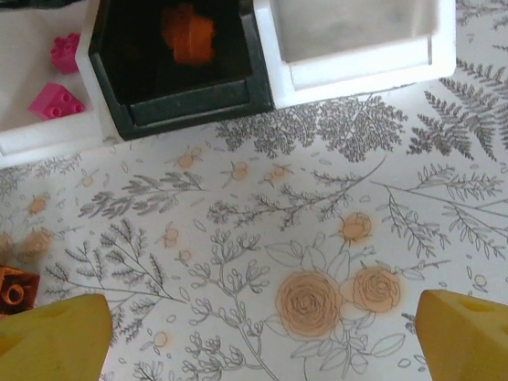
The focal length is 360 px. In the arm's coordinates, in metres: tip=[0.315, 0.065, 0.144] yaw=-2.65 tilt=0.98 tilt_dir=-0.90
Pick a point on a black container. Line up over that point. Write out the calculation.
Black container: at (153, 97)
Going straight down, the gripper lands at: (320, 345)
Error right in the picture ≈ -0.099 m
Error up in the picture ≈ 0.164 m
Picture right, in the arm's axes = (cos(yaw), sin(yaw)) = (cos(-2.65), sin(-2.65)) = (-0.882, -0.472)
Picture up, in the arm's axes = (-sin(yaw), cos(yaw)) = (0.472, -0.882)
Move = error right · picture right + error up · picture up = -0.099 · (-0.882, -0.472) + 0.164 · (0.472, -0.882) = (0.165, -0.098) m
Goal = tip + move = (0.315, 0.065) + (0.165, -0.098) = (0.480, -0.033) m
Length of the move = √(0.165² + (-0.098)²) = 0.192 m
Lined up already (within 0.02 m)? 0.192 ≥ 0.02, so no
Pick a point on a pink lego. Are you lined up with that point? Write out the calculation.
Pink lego: at (65, 47)
Going straight down, the gripper lands at: (320, 345)
Error right in the picture ≈ -0.223 m
Error up in the picture ≈ 0.274 m
Picture right, in the arm's axes = (cos(yaw), sin(yaw)) = (cos(-2.65), sin(-2.65)) = (-0.882, -0.472)
Picture up, in the arm's axes = (-sin(yaw), cos(yaw)) = (0.472, -0.882)
Move = error right · picture right + error up · picture up = -0.223 · (-0.882, -0.472) + 0.274 · (0.472, -0.882) = (0.326, -0.136) m
Goal = tip + move = (0.315, 0.065) + (0.326, -0.136) = (0.641, -0.071) m
Length of the move = √(0.326² + (-0.136)²) = 0.353 m
Lined up (within 0.02 m)? 0.353 ≥ 0.02, so no
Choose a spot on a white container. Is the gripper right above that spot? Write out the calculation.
White container: at (351, 25)
Going straight down, the gripper lands at: (320, 345)
Error right in the picture ≈ 0.052 m
Error up in the picture ≈ 0.245 m
Picture right, in the arm's axes = (cos(yaw), sin(yaw)) = (cos(-2.65), sin(-2.65)) = (-0.882, -0.472)
Picture up, in the arm's axes = (-sin(yaw), cos(yaw)) = (0.472, -0.882)
Move = error right · picture right + error up · picture up = 0.052 · (-0.882, -0.472) + 0.245 · (0.472, -0.882) = (0.070, -0.241) m
Goal = tip + move = (0.315, 0.065) + (0.070, -0.241) = (0.385, -0.176) m
Length of the move = √(0.070² + (-0.241)²) = 0.251 m
Lined up (within 0.02 m)? 0.251 ≥ 0.02, so no
